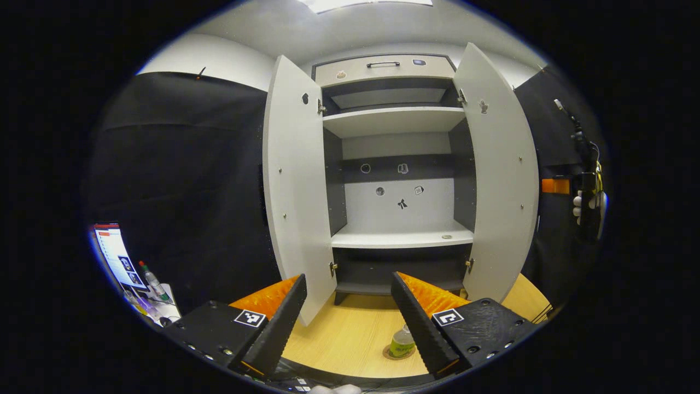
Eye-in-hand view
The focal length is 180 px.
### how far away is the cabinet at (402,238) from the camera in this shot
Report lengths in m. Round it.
Somewhere near 0.55 m.

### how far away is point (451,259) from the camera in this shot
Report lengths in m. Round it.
Somewhere near 0.65 m.

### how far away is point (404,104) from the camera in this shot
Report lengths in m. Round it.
Somewhere near 0.64 m.

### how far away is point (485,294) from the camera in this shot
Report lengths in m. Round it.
Somewhere near 0.29 m.

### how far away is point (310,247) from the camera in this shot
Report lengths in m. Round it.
Somewhere near 0.41 m.

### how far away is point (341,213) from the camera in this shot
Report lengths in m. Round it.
Somewhere near 0.72 m.

